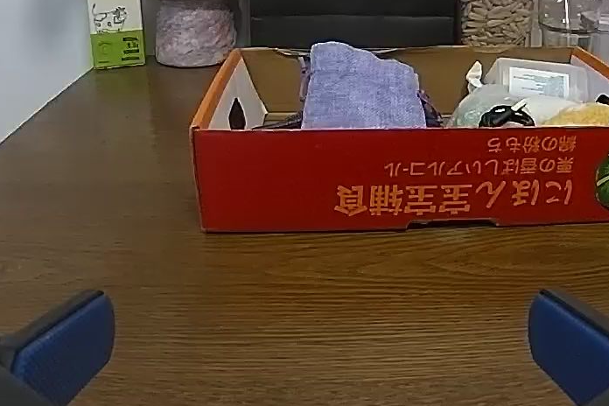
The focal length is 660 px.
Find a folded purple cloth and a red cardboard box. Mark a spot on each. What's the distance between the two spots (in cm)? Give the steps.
Folded purple cloth: pixel (361, 100), depth ≈ 47.3 cm
Red cardboard box: pixel (438, 183), depth ≈ 40.3 cm
Difference in the image plane ≈ 7.1 cm
Depth difference = 47.3 − 40.3 = 7.0 cm
Total distance = √(difference in the image plane² + depth difference²) = √(7.1² + 7.0²) = 10.0 cm
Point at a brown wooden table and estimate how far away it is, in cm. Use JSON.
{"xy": [329, 301], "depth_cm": 34.9}
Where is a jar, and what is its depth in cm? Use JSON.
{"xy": [495, 3], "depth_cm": 80.7}
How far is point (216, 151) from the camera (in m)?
0.395
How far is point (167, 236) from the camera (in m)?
0.421
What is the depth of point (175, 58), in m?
0.845
